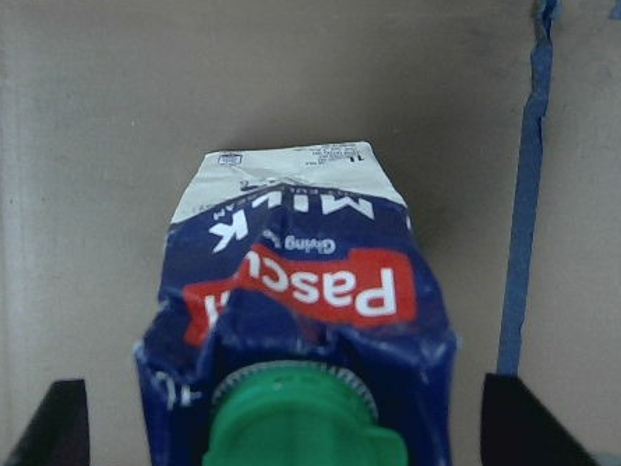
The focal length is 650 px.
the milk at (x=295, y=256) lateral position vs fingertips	0.2 cm right
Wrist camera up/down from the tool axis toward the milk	up
